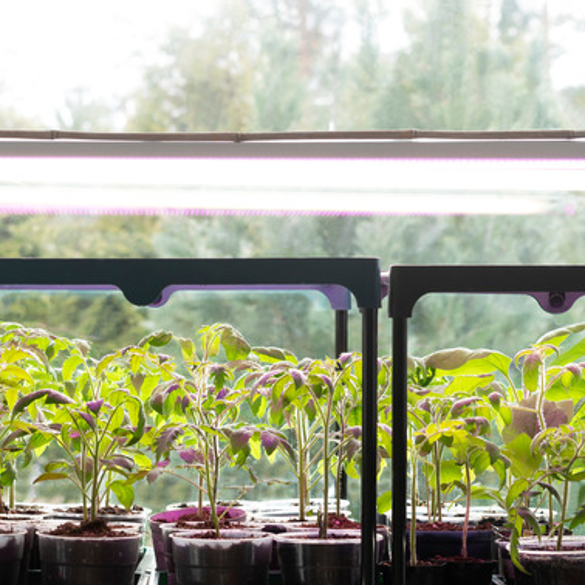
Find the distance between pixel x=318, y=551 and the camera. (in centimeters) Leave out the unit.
138.7
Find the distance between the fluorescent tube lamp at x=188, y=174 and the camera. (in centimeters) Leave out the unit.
149.4
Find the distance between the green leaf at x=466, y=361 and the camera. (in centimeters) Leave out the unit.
144.5
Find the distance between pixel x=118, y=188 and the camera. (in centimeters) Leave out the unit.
154.5
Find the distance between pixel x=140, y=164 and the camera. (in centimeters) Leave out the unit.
148.0
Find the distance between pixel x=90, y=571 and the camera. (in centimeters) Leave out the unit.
141.1
